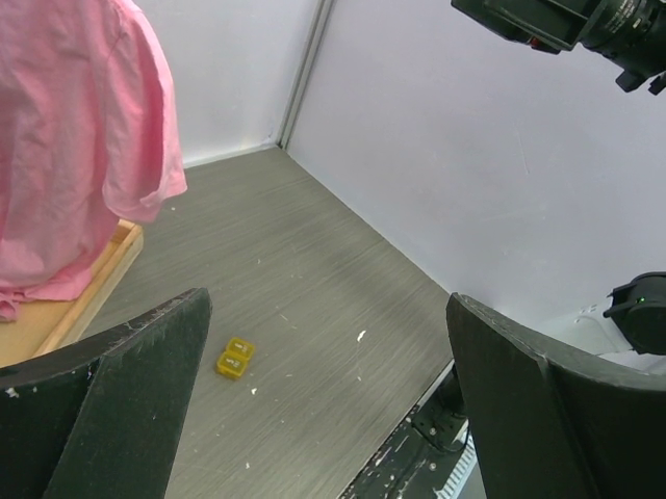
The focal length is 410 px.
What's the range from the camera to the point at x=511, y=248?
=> It's about 34.7 inches away.
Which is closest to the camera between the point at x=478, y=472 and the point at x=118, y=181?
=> That would be the point at x=118, y=181.
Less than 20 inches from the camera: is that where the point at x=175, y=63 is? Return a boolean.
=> False
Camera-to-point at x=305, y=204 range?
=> That's 39.1 inches.
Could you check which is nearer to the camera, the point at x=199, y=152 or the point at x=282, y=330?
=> Looks like the point at x=282, y=330.
